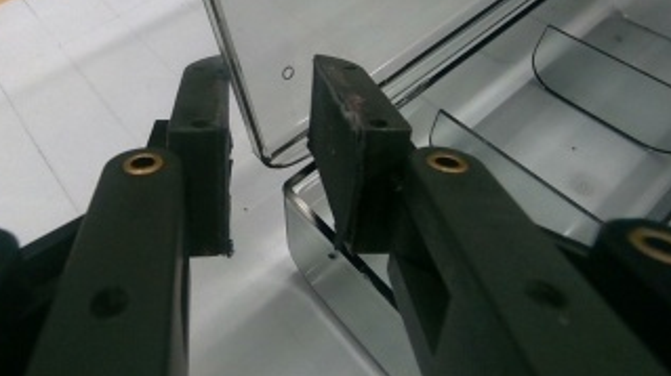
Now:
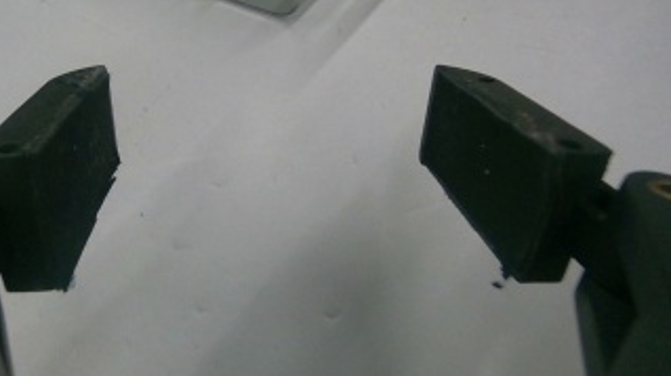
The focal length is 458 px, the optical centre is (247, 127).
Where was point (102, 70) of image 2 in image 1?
on the gripper
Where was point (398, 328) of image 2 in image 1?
out of view
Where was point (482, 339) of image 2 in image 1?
out of view
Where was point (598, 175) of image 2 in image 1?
on the gripper
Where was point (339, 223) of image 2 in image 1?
out of view
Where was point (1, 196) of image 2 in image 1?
on the gripper
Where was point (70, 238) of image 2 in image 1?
on the gripper
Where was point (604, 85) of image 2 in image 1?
out of view
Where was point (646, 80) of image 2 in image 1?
out of view
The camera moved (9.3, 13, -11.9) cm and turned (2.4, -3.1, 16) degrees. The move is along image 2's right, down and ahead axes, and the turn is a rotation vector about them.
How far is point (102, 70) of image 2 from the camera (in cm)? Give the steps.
Same point in image 1: it moves with the camera, so can't triangulate
Estimated depth ≈ 10.9 cm
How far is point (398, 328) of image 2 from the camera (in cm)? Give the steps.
Same point in image 1: out of view, so can't triangulate
Estimated depth ≈ 11.2 cm
